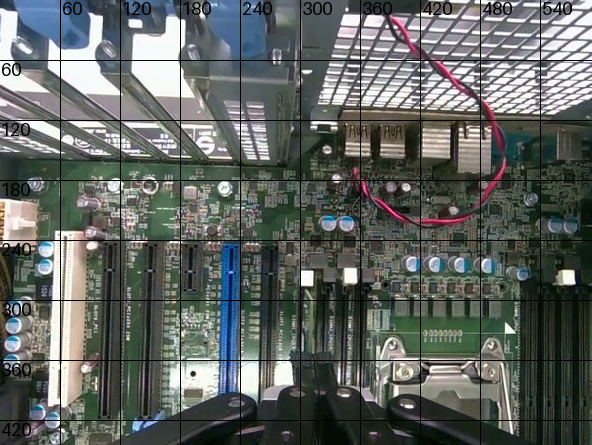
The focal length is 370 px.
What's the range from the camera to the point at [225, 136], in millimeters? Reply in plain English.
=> 147 millimetres.
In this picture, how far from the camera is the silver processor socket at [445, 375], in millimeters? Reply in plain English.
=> Depth: 194 millimetres.
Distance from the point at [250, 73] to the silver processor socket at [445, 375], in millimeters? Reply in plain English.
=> ~182 millimetres
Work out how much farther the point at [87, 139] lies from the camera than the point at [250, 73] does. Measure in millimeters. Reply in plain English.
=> Around 66 millimetres, I think.
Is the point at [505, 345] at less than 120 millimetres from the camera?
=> no
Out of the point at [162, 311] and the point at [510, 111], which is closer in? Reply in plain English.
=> The point at [510, 111] is closest.
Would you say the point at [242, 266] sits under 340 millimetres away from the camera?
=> yes
